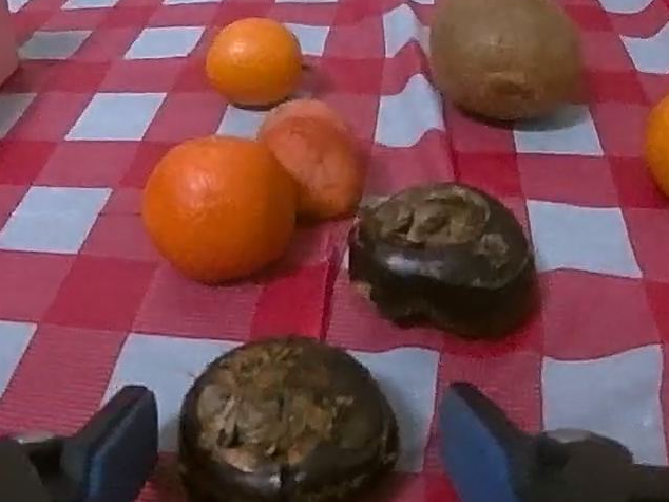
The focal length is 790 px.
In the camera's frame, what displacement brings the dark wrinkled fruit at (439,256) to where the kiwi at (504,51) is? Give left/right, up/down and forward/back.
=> 1 inch right / 2 inches up / 3 inches forward
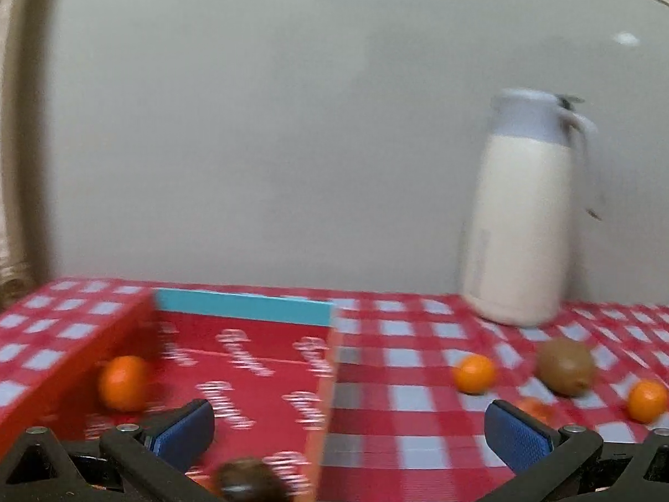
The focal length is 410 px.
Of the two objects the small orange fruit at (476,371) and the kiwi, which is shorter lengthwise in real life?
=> the small orange fruit
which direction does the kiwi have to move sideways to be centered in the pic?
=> left
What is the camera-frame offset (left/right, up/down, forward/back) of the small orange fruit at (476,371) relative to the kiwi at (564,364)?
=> 3 inches left / 0 inches down / 0 inches forward
